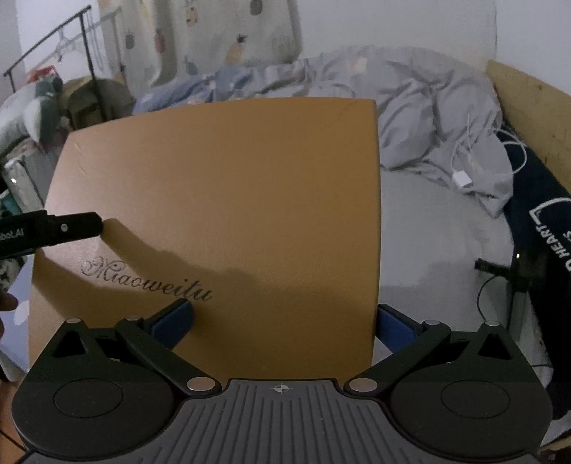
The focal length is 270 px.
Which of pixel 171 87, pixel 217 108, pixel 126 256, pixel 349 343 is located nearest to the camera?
pixel 349 343

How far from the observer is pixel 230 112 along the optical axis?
167 millimetres

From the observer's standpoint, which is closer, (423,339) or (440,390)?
(440,390)

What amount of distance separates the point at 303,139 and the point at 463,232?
2.150ft

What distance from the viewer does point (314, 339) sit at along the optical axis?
0.399 feet

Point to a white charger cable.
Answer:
(466,174)

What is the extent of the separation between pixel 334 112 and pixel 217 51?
54.37 inches

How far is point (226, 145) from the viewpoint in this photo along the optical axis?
15.9 cm

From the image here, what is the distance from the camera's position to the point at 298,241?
0.454 feet

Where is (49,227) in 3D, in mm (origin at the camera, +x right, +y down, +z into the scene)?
(-135, -4, 116)

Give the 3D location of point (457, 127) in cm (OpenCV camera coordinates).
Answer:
(63.4, -39.0, 82.5)

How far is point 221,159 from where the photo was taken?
0.514 ft

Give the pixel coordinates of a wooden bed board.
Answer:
(528, 97)

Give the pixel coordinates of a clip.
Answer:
(506, 267)

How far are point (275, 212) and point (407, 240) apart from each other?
22.17 inches

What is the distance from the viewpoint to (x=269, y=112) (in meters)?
0.162

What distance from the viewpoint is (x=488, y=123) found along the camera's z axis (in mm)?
760

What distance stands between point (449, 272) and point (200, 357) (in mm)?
576

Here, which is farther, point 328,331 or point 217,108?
point 217,108

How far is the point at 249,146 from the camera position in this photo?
157mm
